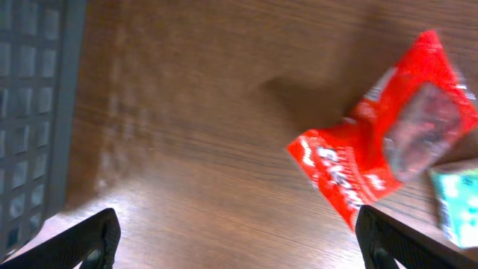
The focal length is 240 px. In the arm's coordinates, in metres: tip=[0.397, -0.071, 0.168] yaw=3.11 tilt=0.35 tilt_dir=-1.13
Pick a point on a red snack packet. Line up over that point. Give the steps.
Red snack packet: at (362, 156)
Where the gripper would land: (264, 143)
Error right in the picture ~ 0.084 m
Error up in the picture ~ 0.002 m
Picture right, in the arm's axes = (cos(yaw), sin(yaw)) = (cos(3.11), sin(3.11)) = (-1.000, 0.032)
Picture up, in the arm's axes = (-sin(yaw), cos(yaw)) = (-0.032, -1.000)
Move = error right * picture right + error up * picture up = 0.084 * (-1.000, 0.032) + 0.002 * (-0.032, -1.000) = (-0.084, 0.001) m
Goal = tip + move = (0.397, -0.071) + (-0.084, 0.001) = (0.313, -0.070) m
Length of the move = sqrt((-0.084)**2 + 0.001**2) = 0.084 m
Lined up to begin with (within 0.02 m)? 0.084 >= 0.02, so no
